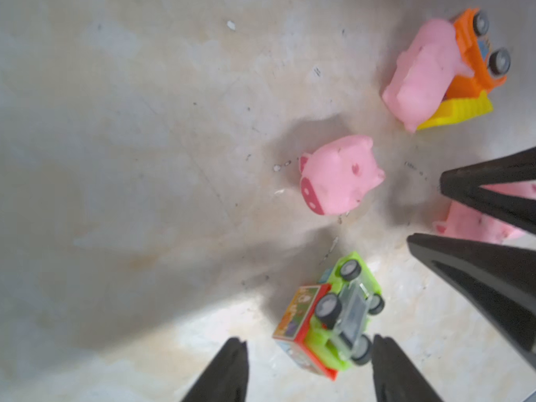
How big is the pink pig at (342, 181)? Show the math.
Actual span ≈ 3.0 cm
Endpoints: (327, 144), (354, 208)
Apparent span = √((354 − 327)² + (208 − 144)²) = 69 px
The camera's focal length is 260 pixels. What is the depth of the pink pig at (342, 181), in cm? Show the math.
Depth = focal length × actual span / apparent span = 260 × 3.0 / 69 = 11.3 cm
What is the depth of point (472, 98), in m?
0.14
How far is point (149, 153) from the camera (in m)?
0.11
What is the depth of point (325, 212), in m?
0.11
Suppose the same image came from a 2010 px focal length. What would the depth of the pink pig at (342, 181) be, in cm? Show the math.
Depth = focal length × actual span / apparent span = 2010 × 3.0 / 69 = 87.4 cm
